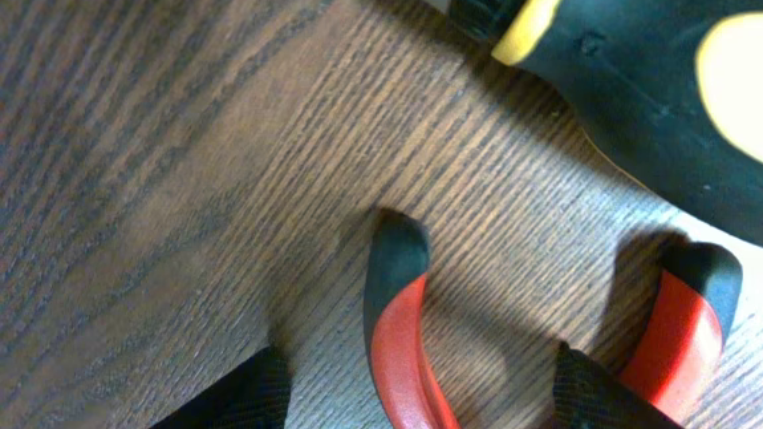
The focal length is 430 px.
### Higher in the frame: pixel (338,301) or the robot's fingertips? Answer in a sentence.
In the frame, pixel (338,301) appears higher than the robot's fingertips.

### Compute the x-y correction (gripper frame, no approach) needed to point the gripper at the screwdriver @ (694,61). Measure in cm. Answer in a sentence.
It needs 3.5 centimetres right and 6.6 centimetres up.

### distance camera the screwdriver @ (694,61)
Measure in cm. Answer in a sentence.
It's roughly 5.4 centimetres from the lens.

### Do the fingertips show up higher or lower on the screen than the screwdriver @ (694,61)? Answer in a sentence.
In the image, the fingertips appear lower than the screwdriver @ (694,61).

